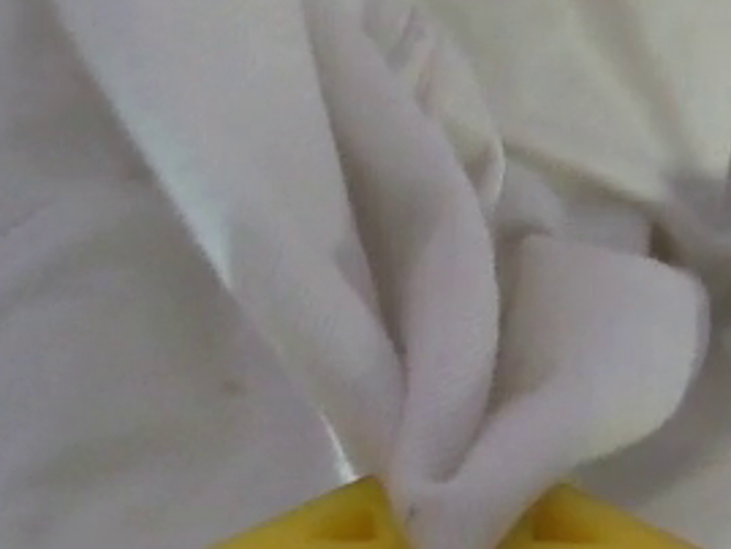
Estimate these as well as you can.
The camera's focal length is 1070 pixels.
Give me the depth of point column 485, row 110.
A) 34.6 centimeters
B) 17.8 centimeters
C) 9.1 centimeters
B) 17.8 centimeters

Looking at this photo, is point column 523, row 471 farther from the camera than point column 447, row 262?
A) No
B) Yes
A) No

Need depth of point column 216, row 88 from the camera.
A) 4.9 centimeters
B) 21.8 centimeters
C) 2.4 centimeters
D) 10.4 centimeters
D) 10.4 centimeters

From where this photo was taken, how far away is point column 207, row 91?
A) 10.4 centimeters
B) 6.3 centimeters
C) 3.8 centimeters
A) 10.4 centimeters

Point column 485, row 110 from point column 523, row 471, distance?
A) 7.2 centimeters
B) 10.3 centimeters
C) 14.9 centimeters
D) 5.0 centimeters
B) 10.3 centimeters

